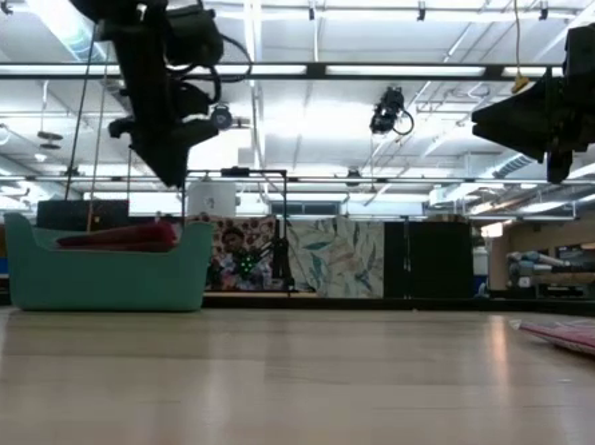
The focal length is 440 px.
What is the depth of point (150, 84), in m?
0.533
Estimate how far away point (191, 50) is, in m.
0.549
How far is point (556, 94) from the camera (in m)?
0.399
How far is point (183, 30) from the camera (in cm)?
53.6
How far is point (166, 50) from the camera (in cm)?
55.7
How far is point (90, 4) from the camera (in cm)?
51.6
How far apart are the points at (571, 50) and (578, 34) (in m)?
0.016
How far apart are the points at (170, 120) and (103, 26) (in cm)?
12.8
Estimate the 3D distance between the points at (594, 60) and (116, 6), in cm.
47.7
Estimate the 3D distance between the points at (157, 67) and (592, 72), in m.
0.440
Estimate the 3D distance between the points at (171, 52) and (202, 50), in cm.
3.9
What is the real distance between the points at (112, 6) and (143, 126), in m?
0.137
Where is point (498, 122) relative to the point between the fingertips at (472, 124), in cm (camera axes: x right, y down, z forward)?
0.9, 0.6, -3.4
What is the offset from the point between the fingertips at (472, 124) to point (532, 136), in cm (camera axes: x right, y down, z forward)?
5.6, 1.7, -1.5
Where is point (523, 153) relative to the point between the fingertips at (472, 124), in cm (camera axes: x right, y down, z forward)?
5.1, 3.2, -0.7
